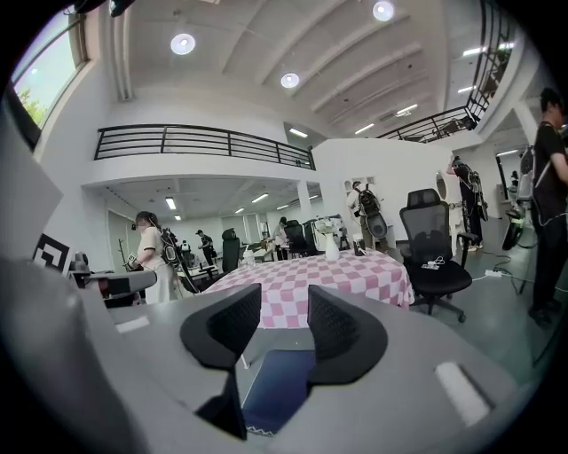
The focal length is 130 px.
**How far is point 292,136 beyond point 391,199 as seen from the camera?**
By about 191cm.

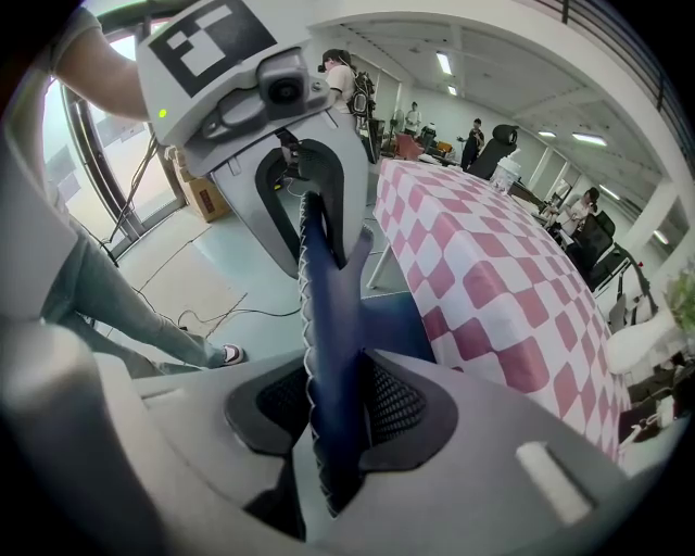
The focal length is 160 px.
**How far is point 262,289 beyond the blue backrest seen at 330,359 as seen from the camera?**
By about 90cm.

